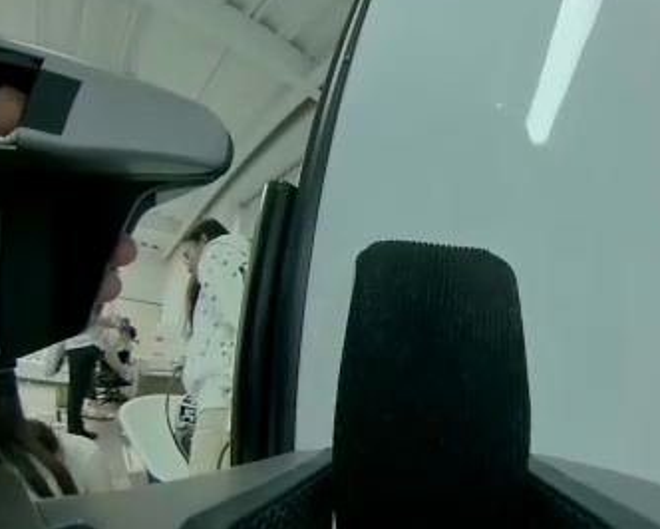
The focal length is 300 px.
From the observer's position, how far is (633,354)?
2.88 inches

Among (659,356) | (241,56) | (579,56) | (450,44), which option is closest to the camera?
(659,356)

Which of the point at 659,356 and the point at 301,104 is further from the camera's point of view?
the point at 301,104

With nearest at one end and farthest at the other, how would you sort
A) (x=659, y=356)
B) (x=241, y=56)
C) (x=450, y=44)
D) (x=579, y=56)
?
1. (x=659, y=356)
2. (x=579, y=56)
3. (x=450, y=44)
4. (x=241, y=56)

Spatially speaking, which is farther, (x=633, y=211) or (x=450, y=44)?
(x=450, y=44)

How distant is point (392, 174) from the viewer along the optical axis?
156 mm

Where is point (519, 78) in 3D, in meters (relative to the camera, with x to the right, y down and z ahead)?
(0.092, -0.104, 0.127)

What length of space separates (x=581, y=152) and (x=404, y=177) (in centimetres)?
8.7

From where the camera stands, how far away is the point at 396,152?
15.9 centimetres

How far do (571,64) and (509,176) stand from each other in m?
0.081

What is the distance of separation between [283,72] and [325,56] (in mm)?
301

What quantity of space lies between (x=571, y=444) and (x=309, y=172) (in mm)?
203

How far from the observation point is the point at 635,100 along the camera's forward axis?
86mm

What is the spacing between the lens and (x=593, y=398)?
0.076 metres

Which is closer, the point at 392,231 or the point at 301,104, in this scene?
the point at 392,231

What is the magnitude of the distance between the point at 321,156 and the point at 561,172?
0.140 meters

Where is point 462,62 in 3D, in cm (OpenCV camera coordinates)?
(7.0, -12.4, 15.3)

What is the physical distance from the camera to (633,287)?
7.4cm

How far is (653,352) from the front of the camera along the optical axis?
6.8 cm

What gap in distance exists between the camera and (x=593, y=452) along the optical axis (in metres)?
0.078

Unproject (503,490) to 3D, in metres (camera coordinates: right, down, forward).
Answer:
(0.049, 0.070, 0.066)

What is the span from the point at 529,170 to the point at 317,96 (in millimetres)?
2236

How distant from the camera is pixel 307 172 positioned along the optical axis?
0.193 metres
